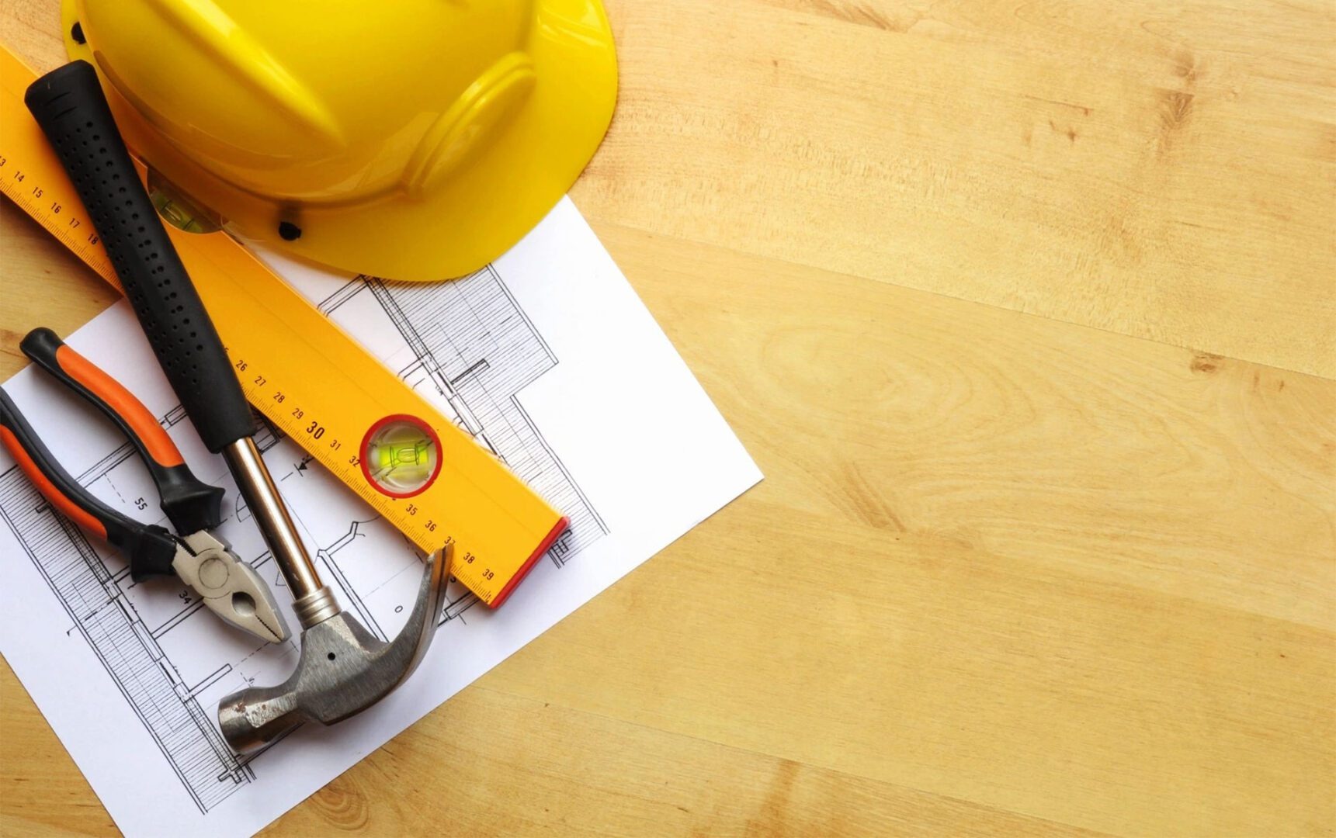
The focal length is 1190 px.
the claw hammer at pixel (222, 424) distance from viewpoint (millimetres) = 468
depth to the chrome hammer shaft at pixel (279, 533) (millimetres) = 472
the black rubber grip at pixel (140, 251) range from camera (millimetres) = 470
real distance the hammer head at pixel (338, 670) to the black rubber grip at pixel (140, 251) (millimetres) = 183
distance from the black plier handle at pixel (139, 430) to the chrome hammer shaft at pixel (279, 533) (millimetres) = 74
